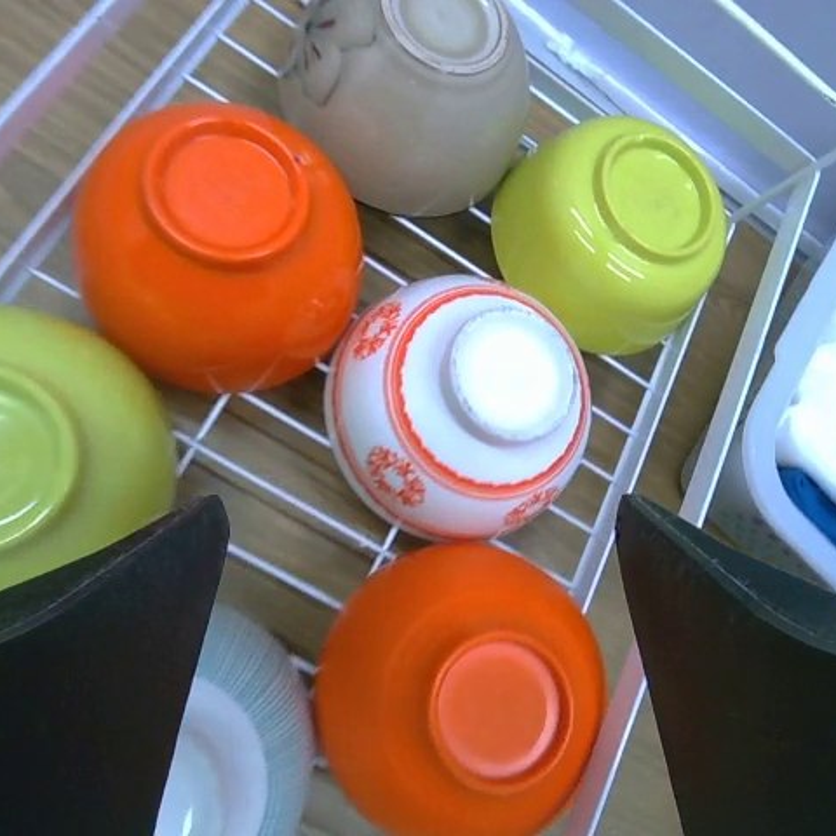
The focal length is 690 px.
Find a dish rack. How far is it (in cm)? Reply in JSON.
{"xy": [256, 448], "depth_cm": 31.1}
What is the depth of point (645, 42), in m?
0.296
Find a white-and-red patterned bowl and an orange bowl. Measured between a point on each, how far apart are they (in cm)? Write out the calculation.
White-and-red patterned bowl: at (458, 396), depth ~ 23.5 cm
Orange bowl: at (218, 239), depth ~ 22.0 cm
Difference in the image plane ~ 9.3 cm
Depth difference = 23.5 - 22.0 = 1.5 cm
Straight-line distance = sqrt(difference in the image plane**2 + depth difference**2) = sqrt(9.3**2 + 1.5**2) = 9.4 cm
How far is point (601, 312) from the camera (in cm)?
30.5
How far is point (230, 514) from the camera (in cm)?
30.2
